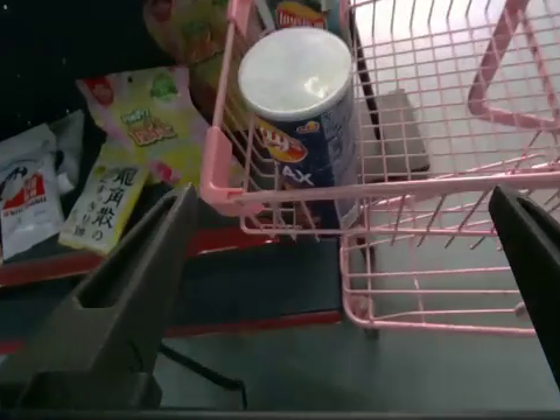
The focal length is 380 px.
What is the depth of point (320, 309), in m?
0.876
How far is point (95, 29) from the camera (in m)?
0.587
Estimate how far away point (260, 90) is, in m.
0.225
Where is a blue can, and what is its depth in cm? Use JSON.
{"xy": [296, 64], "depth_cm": 22.8}
